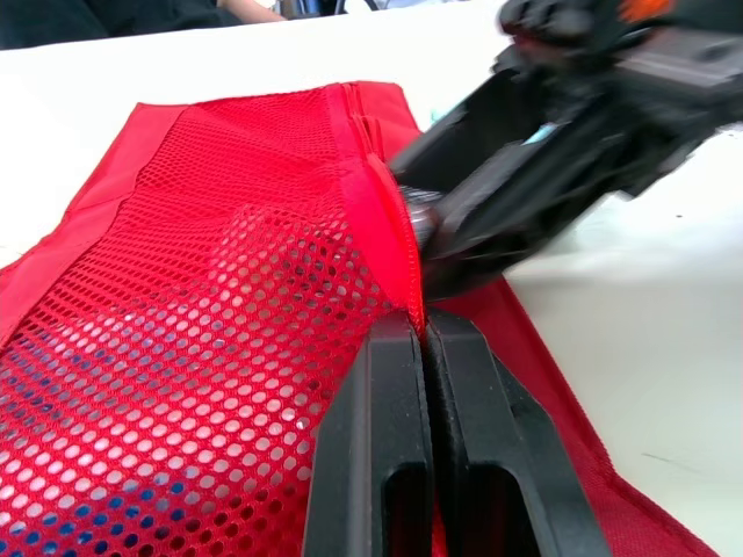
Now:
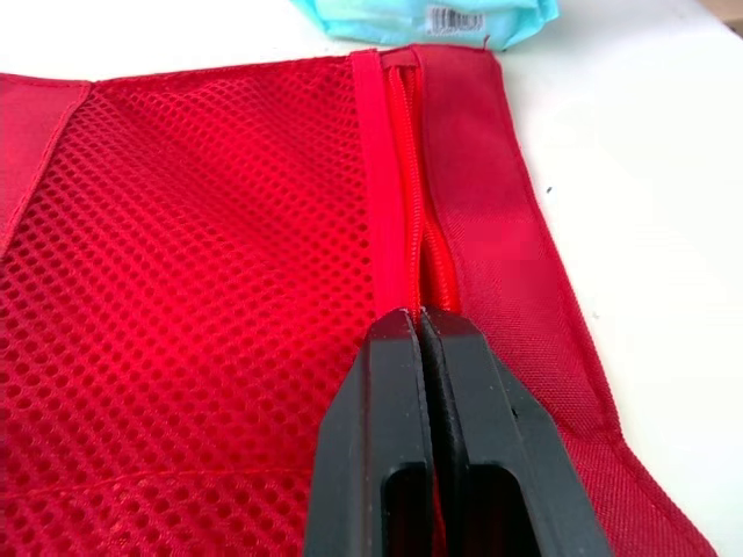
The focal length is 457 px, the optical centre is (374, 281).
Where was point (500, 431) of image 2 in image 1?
on the gripper
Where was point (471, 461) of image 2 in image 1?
on the gripper
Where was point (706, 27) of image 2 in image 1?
out of view
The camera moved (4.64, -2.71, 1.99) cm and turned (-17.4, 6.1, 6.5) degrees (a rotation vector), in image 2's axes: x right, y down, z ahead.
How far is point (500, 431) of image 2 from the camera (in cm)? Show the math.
Match in image 1: it moves with the camera, so can't triangulate
Depth ~ 6.1 cm
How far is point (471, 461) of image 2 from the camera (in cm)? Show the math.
Match in image 1: it moves with the camera, so can't triangulate
Depth ~ 5.7 cm
